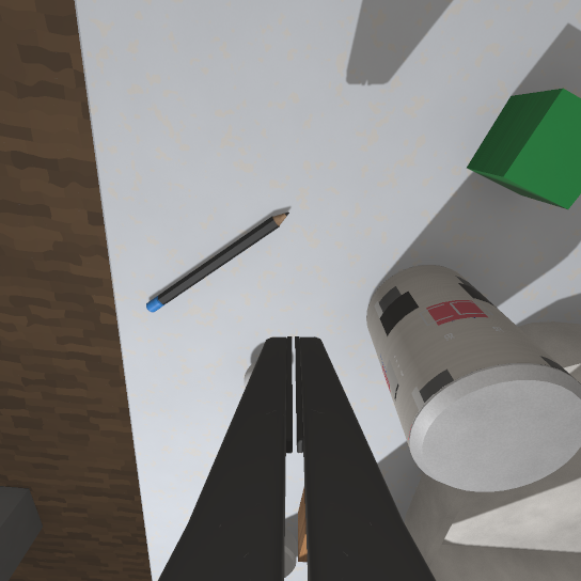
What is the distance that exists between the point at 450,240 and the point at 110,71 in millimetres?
217

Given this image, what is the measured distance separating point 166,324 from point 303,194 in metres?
0.136

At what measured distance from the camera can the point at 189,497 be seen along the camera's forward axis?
0.334 meters

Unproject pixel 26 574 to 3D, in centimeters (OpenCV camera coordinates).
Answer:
(-136.7, 146.7, 172.8)

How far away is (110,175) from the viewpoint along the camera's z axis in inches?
7.88

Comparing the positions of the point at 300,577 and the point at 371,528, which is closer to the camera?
the point at 371,528

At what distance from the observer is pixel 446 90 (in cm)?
17.7

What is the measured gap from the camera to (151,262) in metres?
0.224

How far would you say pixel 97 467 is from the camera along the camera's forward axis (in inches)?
53.06

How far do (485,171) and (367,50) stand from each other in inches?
3.41

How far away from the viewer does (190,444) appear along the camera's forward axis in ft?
0.987

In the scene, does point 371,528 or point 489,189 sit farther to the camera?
point 489,189

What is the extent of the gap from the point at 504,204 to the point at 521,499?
0.298 m

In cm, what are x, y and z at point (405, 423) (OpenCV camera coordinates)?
(5.1, 6.0, 14.9)

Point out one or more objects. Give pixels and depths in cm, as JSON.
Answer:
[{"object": "cube", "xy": [540, 147], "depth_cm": 15.3}, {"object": "pencil", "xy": [217, 262], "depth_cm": 21.5}, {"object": "can", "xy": [472, 385], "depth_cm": 12.6}, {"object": "tray", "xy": [520, 520], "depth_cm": 33.7}]

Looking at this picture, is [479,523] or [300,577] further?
[300,577]

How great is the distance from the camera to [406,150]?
0.190 meters

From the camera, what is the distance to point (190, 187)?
20.2 centimetres
